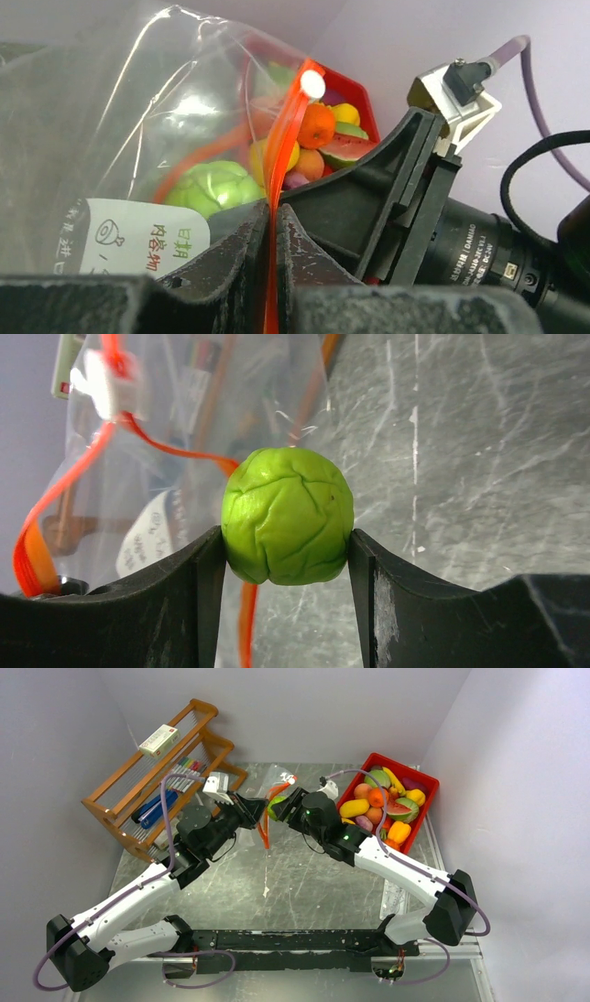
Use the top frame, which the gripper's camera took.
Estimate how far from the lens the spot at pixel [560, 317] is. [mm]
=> 183 mm or so.
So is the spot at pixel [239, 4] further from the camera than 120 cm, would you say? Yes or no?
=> no
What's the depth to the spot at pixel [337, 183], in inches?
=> I'd say 7.5 in.
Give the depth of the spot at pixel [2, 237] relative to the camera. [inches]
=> Depth: 15.2 in.
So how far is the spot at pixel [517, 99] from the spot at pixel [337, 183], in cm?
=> My estimate is 58.7 cm.
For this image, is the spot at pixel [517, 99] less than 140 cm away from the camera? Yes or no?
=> yes
